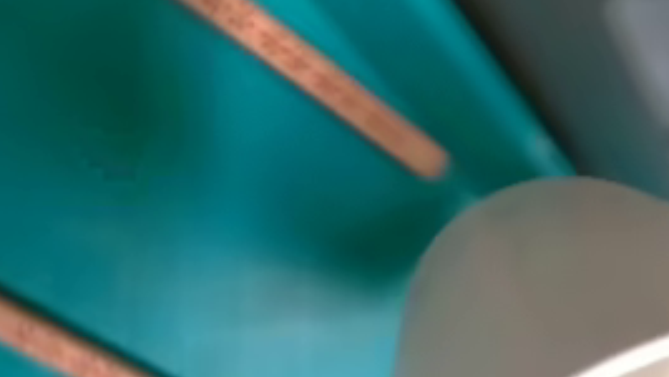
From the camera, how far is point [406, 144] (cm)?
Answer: 16.0 centimeters
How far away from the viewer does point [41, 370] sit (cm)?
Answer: 15.4 centimeters
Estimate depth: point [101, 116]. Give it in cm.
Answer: 14.3 centimeters
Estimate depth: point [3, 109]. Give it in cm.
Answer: 13.7 centimeters
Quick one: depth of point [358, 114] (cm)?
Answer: 15.5 centimeters
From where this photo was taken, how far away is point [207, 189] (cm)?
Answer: 15.3 centimeters
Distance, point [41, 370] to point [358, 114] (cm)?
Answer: 7.6 centimeters
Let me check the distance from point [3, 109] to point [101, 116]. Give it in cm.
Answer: 1.5 centimeters
